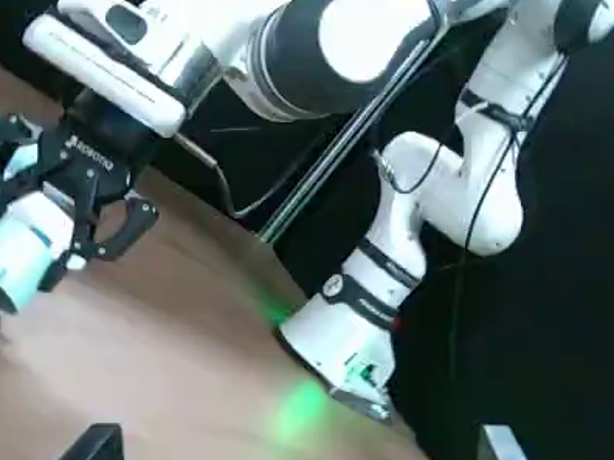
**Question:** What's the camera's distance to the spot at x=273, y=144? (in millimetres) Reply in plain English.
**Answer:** The depth is 1495 millimetres.

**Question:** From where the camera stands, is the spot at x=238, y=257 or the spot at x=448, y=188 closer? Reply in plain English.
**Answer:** That's the spot at x=448, y=188.

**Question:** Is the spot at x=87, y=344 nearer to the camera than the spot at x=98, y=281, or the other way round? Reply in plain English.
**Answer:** Closer: the spot at x=87, y=344

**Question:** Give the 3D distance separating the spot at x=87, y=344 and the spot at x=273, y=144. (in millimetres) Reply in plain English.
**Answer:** About 1013 millimetres apart.

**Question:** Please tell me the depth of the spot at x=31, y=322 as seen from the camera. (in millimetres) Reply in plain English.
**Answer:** It's about 506 millimetres away.

